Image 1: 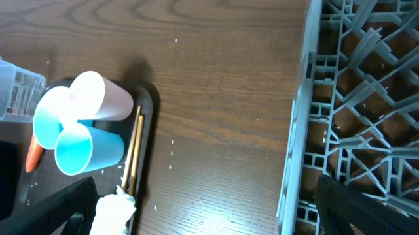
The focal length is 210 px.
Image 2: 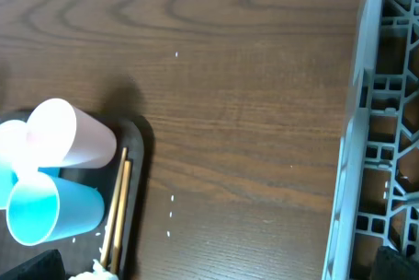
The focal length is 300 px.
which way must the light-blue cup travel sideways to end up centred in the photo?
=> Right
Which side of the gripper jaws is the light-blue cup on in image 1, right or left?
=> Left
